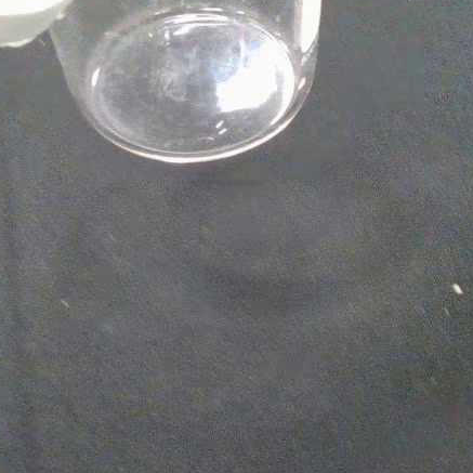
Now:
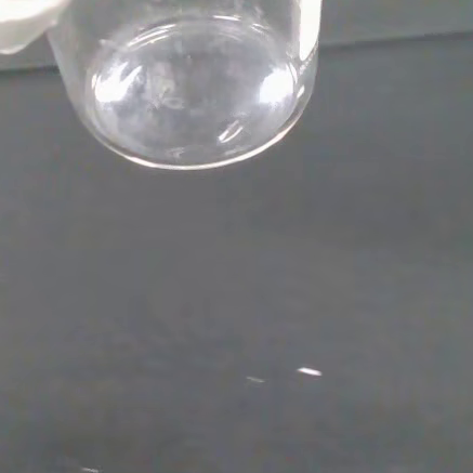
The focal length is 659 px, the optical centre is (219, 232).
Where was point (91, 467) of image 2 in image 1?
out of view
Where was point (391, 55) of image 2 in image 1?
out of view
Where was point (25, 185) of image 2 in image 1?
out of view
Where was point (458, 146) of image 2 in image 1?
out of view
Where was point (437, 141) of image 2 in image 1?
out of view
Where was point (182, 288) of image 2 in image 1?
out of view
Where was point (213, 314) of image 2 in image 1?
out of view
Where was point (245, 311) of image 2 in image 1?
out of view
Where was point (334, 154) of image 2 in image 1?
out of view
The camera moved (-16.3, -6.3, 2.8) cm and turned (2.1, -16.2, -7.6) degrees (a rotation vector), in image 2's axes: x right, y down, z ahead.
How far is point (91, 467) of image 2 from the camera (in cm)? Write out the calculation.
In image 1: out of view, so can't triangulate
Estimated depth ≈ 19.9 cm
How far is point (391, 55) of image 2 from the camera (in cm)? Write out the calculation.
In image 1: out of view, so can't triangulate
Estimated depth ≈ 34.4 cm
